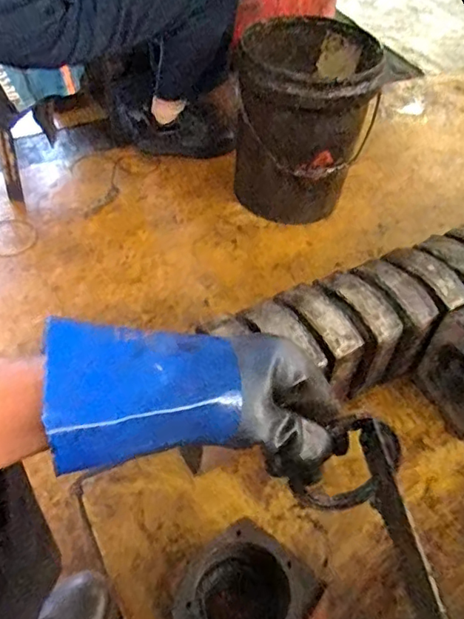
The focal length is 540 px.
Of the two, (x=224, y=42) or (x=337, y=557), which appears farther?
(x=224, y=42)

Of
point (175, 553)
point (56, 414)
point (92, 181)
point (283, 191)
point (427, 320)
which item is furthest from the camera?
point (92, 181)

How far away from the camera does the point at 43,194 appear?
53.10 inches

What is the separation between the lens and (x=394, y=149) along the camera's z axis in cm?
160.0

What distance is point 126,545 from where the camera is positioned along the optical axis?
2.588ft

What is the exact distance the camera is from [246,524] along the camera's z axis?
725 millimetres

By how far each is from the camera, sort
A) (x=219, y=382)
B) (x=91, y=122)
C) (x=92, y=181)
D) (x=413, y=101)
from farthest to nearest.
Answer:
(x=413, y=101)
(x=91, y=122)
(x=92, y=181)
(x=219, y=382)

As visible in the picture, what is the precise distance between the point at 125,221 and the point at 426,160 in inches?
34.80

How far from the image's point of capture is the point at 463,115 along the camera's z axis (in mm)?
1795

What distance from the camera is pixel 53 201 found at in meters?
1.329

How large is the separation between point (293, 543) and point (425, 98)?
63.44 inches

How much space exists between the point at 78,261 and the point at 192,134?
20.22 inches

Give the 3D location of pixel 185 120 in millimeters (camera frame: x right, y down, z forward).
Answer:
(-125, -507, 1452)

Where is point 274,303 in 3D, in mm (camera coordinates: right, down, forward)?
(69, -9, 883)

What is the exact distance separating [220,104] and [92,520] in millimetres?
1074

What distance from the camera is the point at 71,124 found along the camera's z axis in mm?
1583

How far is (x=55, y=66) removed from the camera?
1150 millimetres

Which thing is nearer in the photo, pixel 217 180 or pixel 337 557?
pixel 337 557

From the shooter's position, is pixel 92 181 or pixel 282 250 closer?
pixel 282 250

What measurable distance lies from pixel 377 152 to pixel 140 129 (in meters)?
0.682

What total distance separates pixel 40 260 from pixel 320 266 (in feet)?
2.083

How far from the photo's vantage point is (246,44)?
121.3 cm

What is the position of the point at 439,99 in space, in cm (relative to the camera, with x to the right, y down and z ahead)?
(71.1, -72.0, 187.2)
